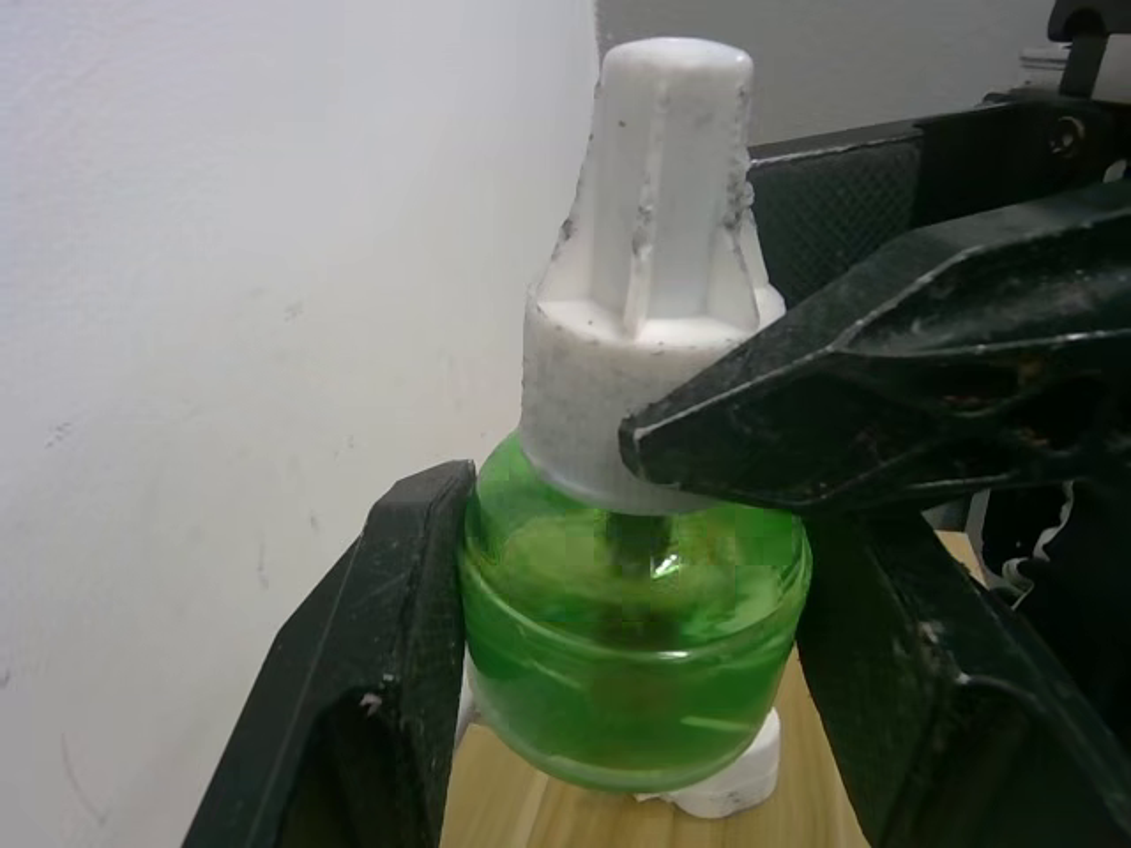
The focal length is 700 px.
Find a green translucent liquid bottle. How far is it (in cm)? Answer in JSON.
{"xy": [630, 640], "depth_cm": 6.8}
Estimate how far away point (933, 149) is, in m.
0.093
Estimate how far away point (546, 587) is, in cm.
7.0
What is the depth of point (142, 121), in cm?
21.5
